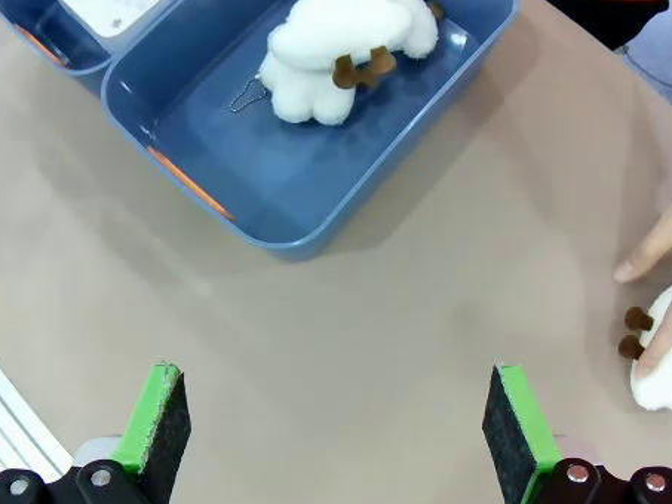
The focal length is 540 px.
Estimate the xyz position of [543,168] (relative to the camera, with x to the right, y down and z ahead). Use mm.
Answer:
(176, -70, 429)

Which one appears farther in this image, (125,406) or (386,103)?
(386,103)

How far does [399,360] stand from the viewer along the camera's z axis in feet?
1.313

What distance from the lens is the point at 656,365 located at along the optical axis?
0.346 meters

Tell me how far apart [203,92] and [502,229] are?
0.275m

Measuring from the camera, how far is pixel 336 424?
1.286 feet

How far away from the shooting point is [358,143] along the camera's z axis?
0.425 m

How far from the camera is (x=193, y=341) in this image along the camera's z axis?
407mm

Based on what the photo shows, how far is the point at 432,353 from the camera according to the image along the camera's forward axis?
40.1 cm

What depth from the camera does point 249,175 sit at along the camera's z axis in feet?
1.385

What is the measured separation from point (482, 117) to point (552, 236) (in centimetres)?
11.6

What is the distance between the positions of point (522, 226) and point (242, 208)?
226mm

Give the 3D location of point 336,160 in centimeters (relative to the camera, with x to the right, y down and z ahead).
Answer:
(0.0, -7.2, 42.2)

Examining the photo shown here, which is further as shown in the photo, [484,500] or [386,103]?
[386,103]

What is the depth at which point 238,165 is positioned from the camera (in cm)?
42.4

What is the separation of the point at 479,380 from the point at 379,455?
0.315 ft

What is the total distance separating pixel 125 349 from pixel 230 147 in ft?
0.610

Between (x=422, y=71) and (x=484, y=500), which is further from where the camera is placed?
(x=422, y=71)

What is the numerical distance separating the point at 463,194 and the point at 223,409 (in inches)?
10.04

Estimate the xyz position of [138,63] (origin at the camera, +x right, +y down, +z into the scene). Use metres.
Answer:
(-0.148, -0.143, 0.370)

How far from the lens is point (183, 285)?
41.5cm
